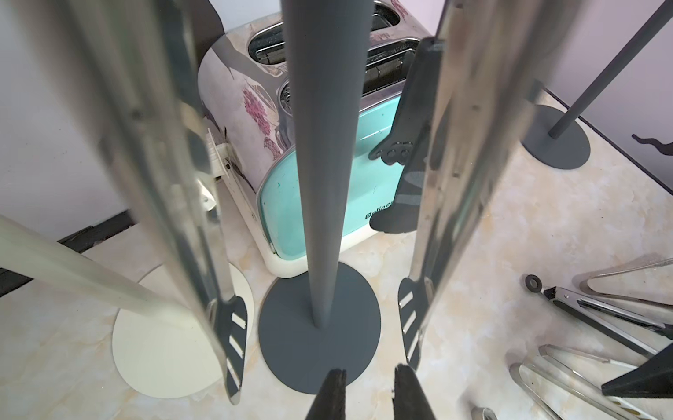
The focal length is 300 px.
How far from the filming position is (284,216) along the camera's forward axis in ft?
0.847

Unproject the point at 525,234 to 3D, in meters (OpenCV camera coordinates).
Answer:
(0.282, 0.034, 0.408)

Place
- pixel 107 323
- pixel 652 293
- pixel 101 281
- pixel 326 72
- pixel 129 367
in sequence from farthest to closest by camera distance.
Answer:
1. pixel 652 293
2. pixel 107 323
3. pixel 129 367
4. pixel 101 281
5. pixel 326 72

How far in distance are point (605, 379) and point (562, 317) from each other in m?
0.077

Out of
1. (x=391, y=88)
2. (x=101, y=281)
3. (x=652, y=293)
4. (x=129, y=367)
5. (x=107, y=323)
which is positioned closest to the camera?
(x=101, y=281)

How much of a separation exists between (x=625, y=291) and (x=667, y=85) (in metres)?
0.369

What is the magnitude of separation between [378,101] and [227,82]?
128mm

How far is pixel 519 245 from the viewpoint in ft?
1.315

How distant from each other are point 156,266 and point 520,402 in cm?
44.4

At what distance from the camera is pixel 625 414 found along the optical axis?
0.301 meters

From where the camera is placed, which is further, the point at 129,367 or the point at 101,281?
the point at 129,367

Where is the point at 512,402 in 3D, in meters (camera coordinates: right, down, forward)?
(0.202, 0.207, 0.311)

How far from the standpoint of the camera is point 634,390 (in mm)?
231

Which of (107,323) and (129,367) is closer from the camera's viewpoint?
(129,367)

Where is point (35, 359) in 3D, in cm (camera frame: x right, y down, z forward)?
(-29.1, 13.8, 31.6)

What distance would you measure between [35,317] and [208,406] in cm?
20.0

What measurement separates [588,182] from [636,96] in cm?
21.6

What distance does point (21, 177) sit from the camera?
326 millimetres

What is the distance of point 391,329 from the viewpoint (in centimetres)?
34.2

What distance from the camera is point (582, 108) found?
17.20 inches

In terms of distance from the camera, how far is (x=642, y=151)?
532mm

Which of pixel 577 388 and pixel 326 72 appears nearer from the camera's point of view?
pixel 326 72

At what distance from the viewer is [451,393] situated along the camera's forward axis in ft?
1.030
